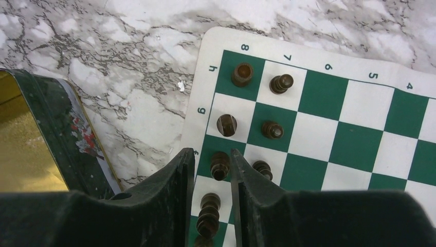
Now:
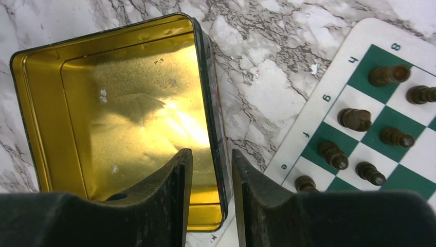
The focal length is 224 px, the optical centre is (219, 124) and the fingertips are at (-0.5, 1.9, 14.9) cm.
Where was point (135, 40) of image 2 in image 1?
out of view
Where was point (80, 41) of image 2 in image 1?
out of view
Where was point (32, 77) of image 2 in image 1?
out of view
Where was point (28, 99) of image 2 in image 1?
out of view
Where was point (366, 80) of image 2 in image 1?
[231, 83]
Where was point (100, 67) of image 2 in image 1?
out of view
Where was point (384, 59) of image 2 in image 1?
[239, 60]
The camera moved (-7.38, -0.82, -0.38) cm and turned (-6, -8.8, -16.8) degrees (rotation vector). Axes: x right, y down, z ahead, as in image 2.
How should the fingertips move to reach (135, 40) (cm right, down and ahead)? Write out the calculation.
In image 1: out of view, so can't triangulate
Depth by eye ≈ 21.3 cm
Right of the camera = (x - centre x) * depth / focal length = (135 - 219) * 21.3 / 224 = -8.0 cm
Down from the camera = (y - centre y) * depth / focal length = (40 - 124) * 21.3 / 224 = -8.0 cm
From the fingertips = (right, down, depth) - fingertips = (-8.0, -8.0, 21.3) - (-0.5, 1.9, 14.9) = (-7.5, -9.9, 6.4) cm
Would the fingertips close on that exact spot? no
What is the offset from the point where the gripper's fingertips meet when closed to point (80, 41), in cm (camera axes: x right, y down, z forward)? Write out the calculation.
In image 1: out of view, so can't triangulate
Depth by eye ≈ 18.4 cm
Right of the camera ≈ -11.6 cm
Down from the camera ≈ -6.9 cm
From the fingertips = (right, down, depth) - fingertips = (-11.6, -6.9, 18.4) - (-0.5, 1.9, 14.9) = (-11.1, -8.8, 3.5) cm
Would the fingertips close on that exact spot? no
